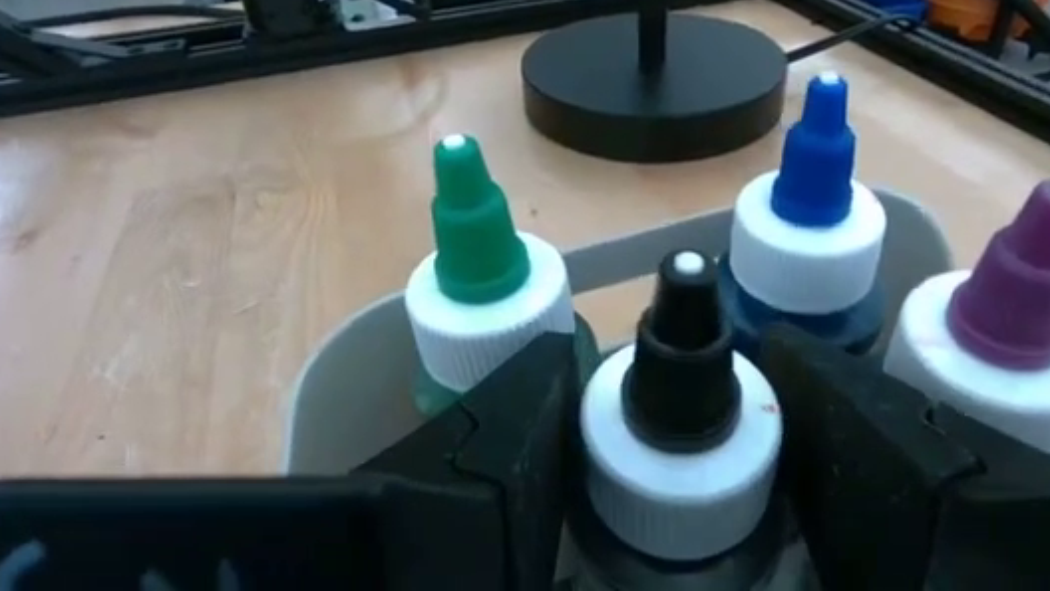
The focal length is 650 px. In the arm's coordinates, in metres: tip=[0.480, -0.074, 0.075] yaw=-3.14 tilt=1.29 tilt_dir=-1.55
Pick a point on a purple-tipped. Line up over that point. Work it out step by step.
Purple-tipped: pixel (1025, 301)
Going straight down, the gripper lands: below the picture
Error right in the picture: about 0.046 m
Error up in the picture: about -0.012 m (measured in the arm's xy plane; from this camera angle, the point appears above the landing spot)
Picture right, in the arm's axes = (cos(yaw), sin(yaw)) = (cos(-3.14), sin(-3.14)) = (-1.000, -0.002)
Picture up, in the arm's axes = (-sin(yaw), cos(yaw)) = (0.002, -1.000)
Move = error right * picture right + error up * picture up = 0.046 * (-1.000, -0.002) + (-0.012) * (0.002, -1.000) = (-0.046, 0.012) m
Target = tip + move = (0.480, -0.074) + (-0.046, 0.012) = (0.434, -0.062) m
Distance to move = sqrt((-0.046)^2 + 0.012^2) = 0.048 m
Lined up to begin with (within 0.02 m)? 0.048 >= 0.02, so no
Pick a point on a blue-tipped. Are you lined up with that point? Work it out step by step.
Blue-tipped: pixel (816, 213)
Going straight down, the gripper lands: below the picture
Error right in the picture: about 0.026 m
Error up in the picture: about 0.016 m
Picture right, in the arm's axes = (cos(yaw), sin(yaw)) = (cos(-3.14), sin(-3.14)) = (-1.000, -0.002)
Picture up, in the arm's axes = (-sin(yaw), cos(yaw)) = (0.002, -1.000)
Move = error right * picture right + error up * picture up = 0.026 * (-1.000, -0.002) + 0.016 * (0.002, -1.000) = (-0.026, -0.016) m
Target = tip + move = (0.480, -0.074) + (-0.026, -0.016) = (0.454, -0.090) m
Distance to move = sqrt((-0.026)^2 + (-0.016)^2) = 0.031 m
Lined up (within 0.02 m)? 0.031 >= 0.02, so no
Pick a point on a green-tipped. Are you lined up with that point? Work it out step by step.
Green-tipped: pixel (478, 253)
Going straight down, the gripper lands: below the picture
Error right in the picture: about -0.029 m
Error up in the picture: about -0.004 m
Picture right, in the arm's axes = (cos(yaw), sin(yaw)) = (cos(-3.14), sin(-3.14)) = (-1.000, -0.002)
Picture up, in the arm's axes = (-sin(yaw), cos(yaw)) = (0.002, -1.000)
Move = error right * picture right + error up * picture up = -0.029 * (-1.000, -0.002) + (-0.004) * (0.002, -1.000) = (0.029, 0.004) m
Target = tip + move = (0.480, -0.074) + (0.029, 0.004) = (0.509, -0.070) m
Distance to move = sqrt(0.029^2 + 0.004^2) = 0.029 m
Lined up (within 0.02 m)? 0.029 >= 0.02, so no
